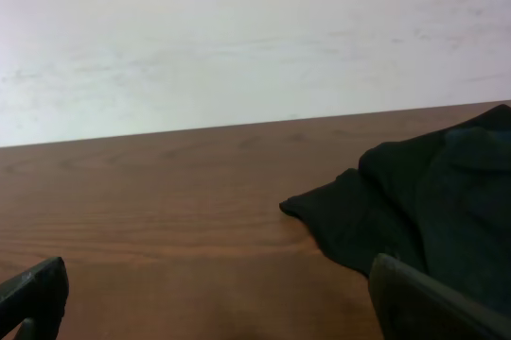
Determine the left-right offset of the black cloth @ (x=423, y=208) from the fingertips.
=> My estimate is 20.5 cm to the right.
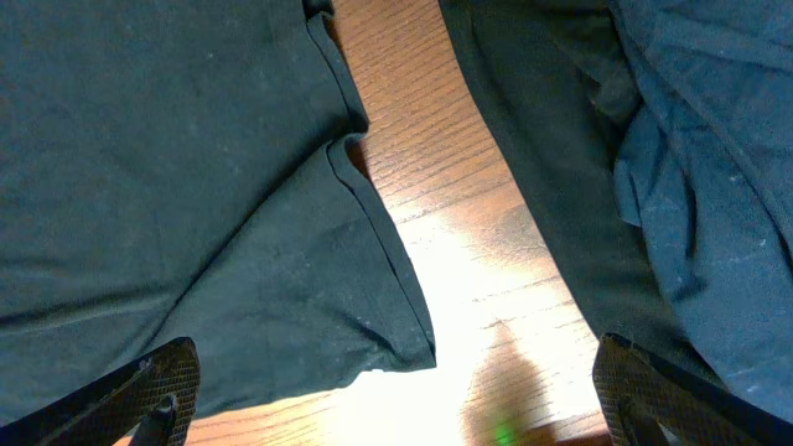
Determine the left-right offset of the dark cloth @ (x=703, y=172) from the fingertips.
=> My estimate is 14.4 cm to the right.
